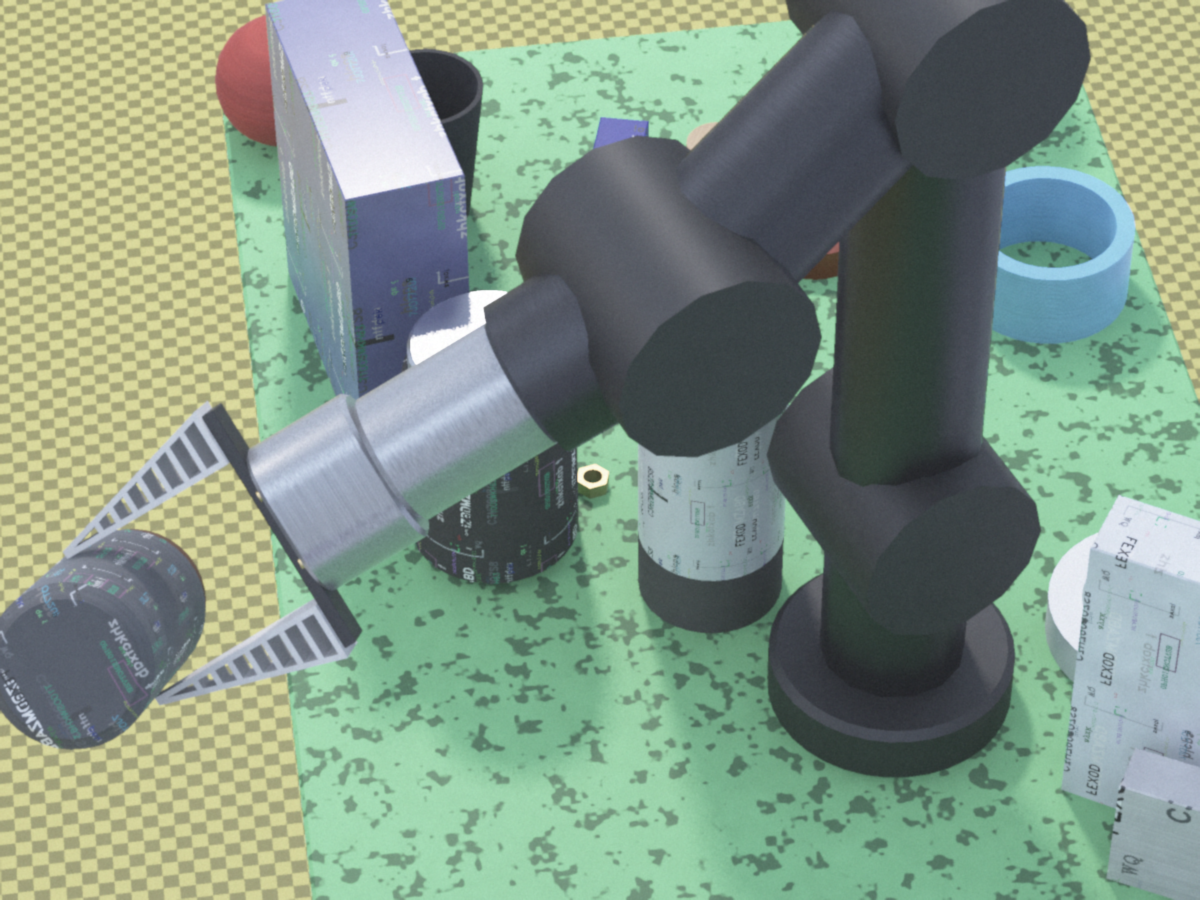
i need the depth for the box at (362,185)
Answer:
about 1.95 meters
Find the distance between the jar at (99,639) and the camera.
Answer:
about 1.60 meters
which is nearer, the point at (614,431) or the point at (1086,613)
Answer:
the point at (1086,613)
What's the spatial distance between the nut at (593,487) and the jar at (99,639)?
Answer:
about 0.51 meters
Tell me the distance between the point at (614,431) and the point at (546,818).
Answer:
about 0.28 meters
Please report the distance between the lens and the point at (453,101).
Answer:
about 2.20 meters
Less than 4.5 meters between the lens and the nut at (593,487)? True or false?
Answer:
true
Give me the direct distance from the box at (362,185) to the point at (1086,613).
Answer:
about 0.43 meters
